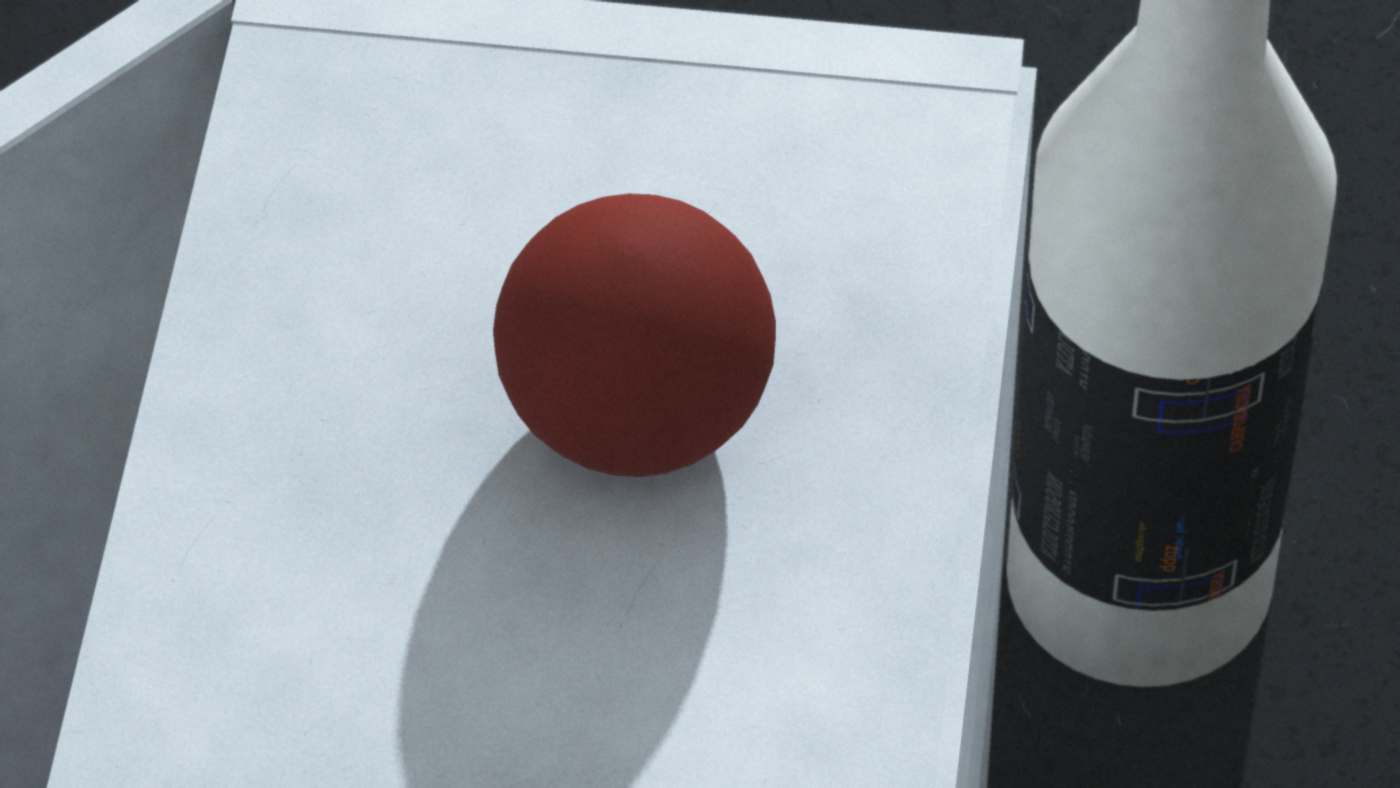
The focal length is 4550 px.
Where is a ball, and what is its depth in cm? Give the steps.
Location: (634, 334)
Endpoints: (634, 193), (634, 476)
Size in the image = 476 - 193 = 283 px
Physical size ~ 5.6 cm
Depth = focal length * physical size / size in the image = 4550 * 5.6 / 283 = 90.0 cm
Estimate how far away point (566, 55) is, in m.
0.991
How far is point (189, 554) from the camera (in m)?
0.918
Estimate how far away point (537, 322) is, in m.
0.891
